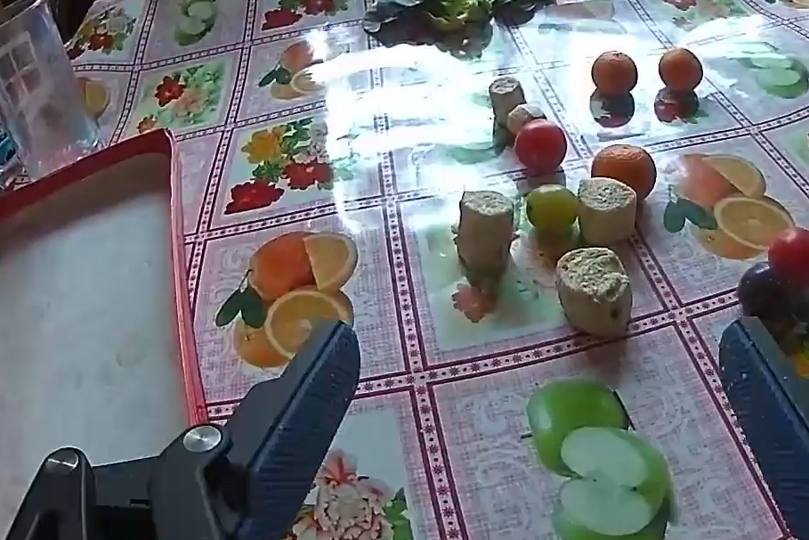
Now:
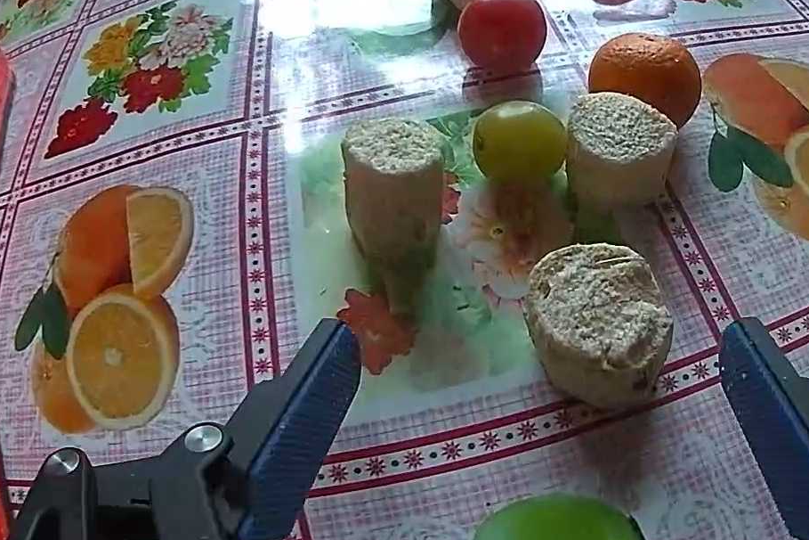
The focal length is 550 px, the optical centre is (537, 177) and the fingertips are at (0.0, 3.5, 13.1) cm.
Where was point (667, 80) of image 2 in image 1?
[634, 170]
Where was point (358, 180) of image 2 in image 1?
[467, 221]
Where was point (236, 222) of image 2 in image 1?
[385, 251]
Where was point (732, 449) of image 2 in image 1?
[672, 361]
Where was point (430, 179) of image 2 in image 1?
[507, 221]
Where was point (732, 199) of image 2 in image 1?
[677, 236]
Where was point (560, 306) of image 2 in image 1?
[573, 274]
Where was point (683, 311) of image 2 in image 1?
[644, 293]
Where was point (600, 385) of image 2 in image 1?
[594, 316]
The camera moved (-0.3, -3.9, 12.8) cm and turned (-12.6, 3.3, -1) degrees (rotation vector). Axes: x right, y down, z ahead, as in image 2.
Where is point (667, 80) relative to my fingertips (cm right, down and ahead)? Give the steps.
Match in image 1: (634, 170)
Lens distortion: small
Corrected for the turn = (634, 170) rotated by (12.6, -3.3, 1) degrees = (605, 49)
Disparity in x = 605 − 667 = -62 px
Pixels from centre = 605 − 537 = 68 px
Depth = (focal length × move right − pixels from centre × move ahead) / disparity = (550 × (-0.3) − 68 × 12.8) / (-62) = (-165 − 870.4) / (-62) = -1035.4 / (-62) = 16.7 cm
Right of the camera = (x − centre x) × depth / focal length = (667 − 537) × 16.7 / 550 = 3.9 cm
Down from the camera = (y − centre y) × depth / focal length = (80 − 177) × 16.7 / 550 = -2.9 cm
Offset = (right, down, depth) − fingertips = (3.9, -2.9, 16.7) − (0.0, 3.5, 13.1) = (3.9, -6.4, 3.6) cm
If I closed now, would that point be between the fingertips? no
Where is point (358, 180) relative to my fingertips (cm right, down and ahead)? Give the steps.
Match in image 1: (467, 221)
Lens distortion: small
Corrected for the turn = (467, 221) rotated by (12.6, -3.3, 1) degrees = (434, 98)
Disparity in y = 98 − 180 = -82 px
Pixels from centre = 98 − 177 = -79 px
Depth = (focal length × move down − pixels from centre × move ahead) / disparity = (550 × (-3.9) − (-79) × 12.8) / (-82) = (-2145 − (-1011.2)) / (-82) = -1133.8 / (-82) = 13.8 cm
Right of the camera ≈ -4.7 cm
Down from the camera ≈ 0.1 cm
Offset = (right, down, depth) − fingertips = (-4.7, 0.1, 13.8) − (0.0, 3.5, 13.1) = (-4.7, -3.4, 0.7) cm
If I closed now, would that point be between the fingertips? no
